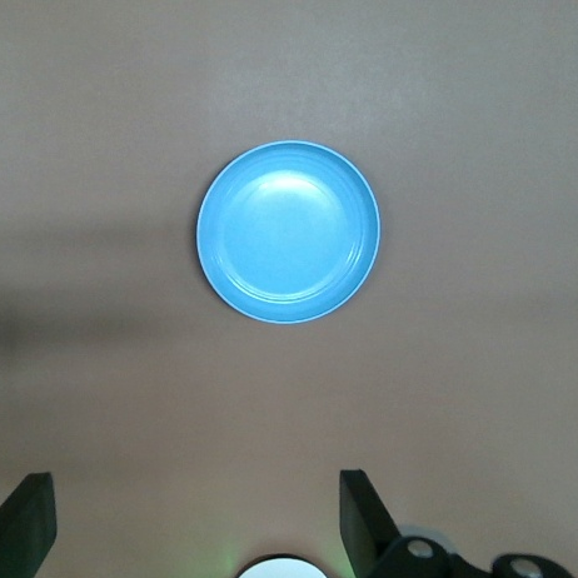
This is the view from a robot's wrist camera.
the blue plate near column 289, row 232 physical width: 0.197 meters.
camera-to-blue plate near column 289, row 232 distance: 0.539 meters.
